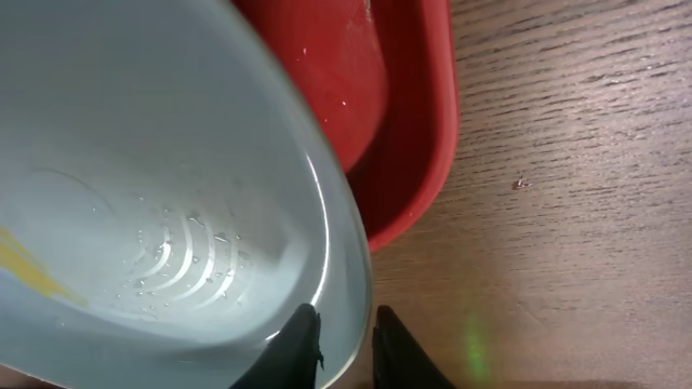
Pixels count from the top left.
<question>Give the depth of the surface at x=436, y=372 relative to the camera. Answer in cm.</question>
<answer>Close to 6.0 centimetres.</answer>
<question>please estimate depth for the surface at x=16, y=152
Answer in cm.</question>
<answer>I'd estimate 9.5 centimetres.</answer>
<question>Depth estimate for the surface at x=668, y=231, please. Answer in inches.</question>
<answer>About 4.2 inches.</answer>
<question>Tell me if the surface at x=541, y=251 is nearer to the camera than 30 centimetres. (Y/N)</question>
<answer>Y</answer>
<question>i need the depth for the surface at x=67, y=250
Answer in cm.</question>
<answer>Somewhere near 11.5 centimetres.</answer>
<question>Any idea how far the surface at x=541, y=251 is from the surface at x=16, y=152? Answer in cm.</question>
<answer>Just about 16.1 centimetres.</answer>
